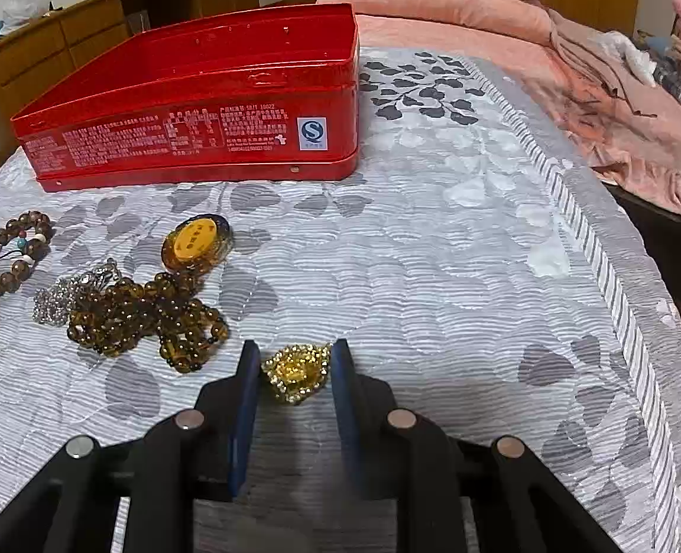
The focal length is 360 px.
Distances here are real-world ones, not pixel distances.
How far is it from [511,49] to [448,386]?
2.714 ft

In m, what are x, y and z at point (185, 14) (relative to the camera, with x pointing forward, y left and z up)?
(1.664, 0.909, 1.632)

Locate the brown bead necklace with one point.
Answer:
(152,314)

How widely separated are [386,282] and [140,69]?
0.374 m

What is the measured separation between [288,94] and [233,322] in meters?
0.111

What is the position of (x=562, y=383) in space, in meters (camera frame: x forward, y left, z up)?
(0.116, -0.086, -0.041)

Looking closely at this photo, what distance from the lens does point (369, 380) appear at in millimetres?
93

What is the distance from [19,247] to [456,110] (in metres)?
0.326

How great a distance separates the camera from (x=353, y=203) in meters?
0.184

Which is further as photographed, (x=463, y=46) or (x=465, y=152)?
(x=463, y=46)

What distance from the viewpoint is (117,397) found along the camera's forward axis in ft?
0.376

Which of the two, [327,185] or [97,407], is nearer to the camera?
[97,407]

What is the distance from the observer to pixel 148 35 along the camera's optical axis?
0.987 feet

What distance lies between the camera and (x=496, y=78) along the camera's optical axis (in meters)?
0.320

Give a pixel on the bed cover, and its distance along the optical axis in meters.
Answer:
(442,261), 0.158 meters

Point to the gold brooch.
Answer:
(295,371)

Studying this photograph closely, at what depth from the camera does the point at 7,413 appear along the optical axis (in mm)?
100

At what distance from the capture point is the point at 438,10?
27.34 inches

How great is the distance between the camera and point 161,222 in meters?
0.179

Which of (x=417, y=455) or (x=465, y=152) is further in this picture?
(x=465, y=152)
